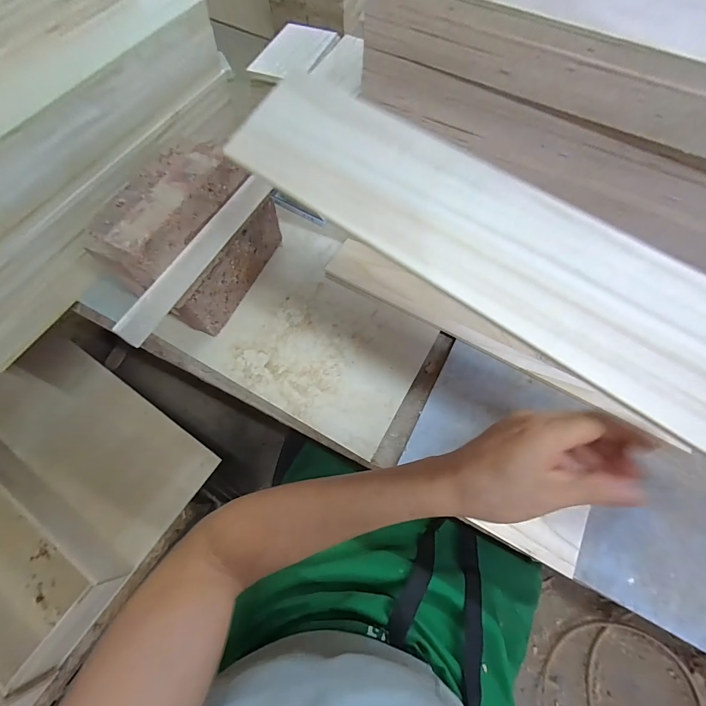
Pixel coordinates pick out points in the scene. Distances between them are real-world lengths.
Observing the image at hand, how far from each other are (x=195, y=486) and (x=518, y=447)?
62.8 centimetres

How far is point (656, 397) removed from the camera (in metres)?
0.19

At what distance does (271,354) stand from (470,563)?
0.41m

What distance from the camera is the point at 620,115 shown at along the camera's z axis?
353 millimetres

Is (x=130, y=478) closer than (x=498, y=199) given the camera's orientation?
No

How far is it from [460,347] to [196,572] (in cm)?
40.8

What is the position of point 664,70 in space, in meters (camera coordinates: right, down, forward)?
(0.281, -0.255, 0.308)

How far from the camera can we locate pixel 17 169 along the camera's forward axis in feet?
1.25

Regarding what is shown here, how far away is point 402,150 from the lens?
0.785ft

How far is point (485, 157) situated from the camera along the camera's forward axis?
0.45m

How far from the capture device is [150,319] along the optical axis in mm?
360

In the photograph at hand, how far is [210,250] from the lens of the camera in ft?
1.34

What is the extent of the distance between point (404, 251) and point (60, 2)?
0.58 meters

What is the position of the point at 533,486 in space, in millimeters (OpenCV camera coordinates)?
(117, 87, 221)

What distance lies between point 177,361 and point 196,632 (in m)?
0.37

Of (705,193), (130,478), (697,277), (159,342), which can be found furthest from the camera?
(130,478)

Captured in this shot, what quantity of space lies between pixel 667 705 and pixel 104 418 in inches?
58.94

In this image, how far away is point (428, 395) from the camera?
1.586 feet

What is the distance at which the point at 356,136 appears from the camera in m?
0.25

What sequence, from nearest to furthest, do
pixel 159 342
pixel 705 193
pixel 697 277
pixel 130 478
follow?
1. pixel 697 277
2. pixel 705 193
3. pixel 159 342
4. pixel 130 478

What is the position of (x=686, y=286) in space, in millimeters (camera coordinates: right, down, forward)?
(191, -38, 196)

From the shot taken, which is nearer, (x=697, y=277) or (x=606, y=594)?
(x=697, y=277)

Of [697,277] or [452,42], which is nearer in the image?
[697,277]
